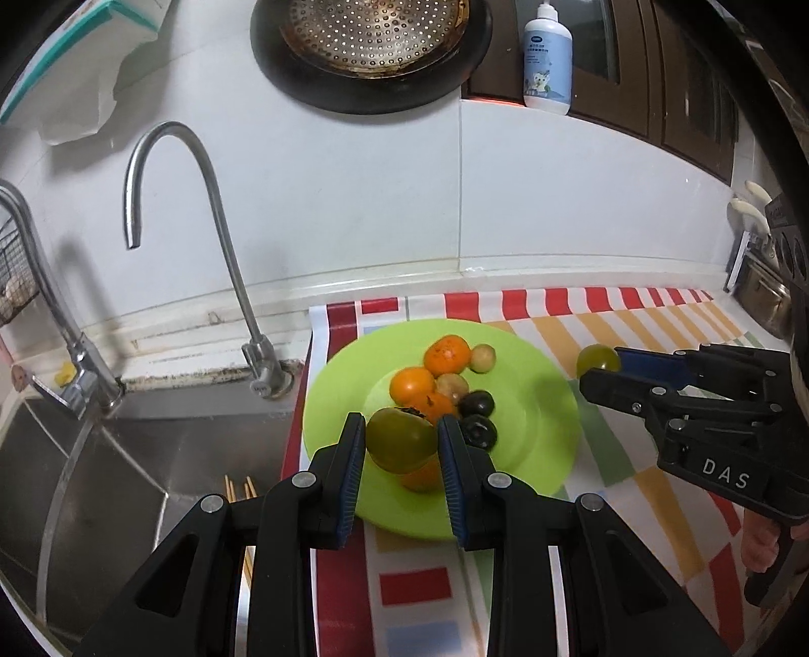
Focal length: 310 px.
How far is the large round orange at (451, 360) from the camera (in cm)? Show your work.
True size ≈ 3.4 cm
Endpoints: (434, 342), (461, 371)
Size in the image = √((461 - 434)² + (371 - 342)²) = 40 px
Distance = focal length · true size / size in the image = 310 · 3.4 / 40 = 26.4 cm
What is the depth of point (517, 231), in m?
0.34
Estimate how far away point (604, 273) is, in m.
0.37
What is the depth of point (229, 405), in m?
0.29
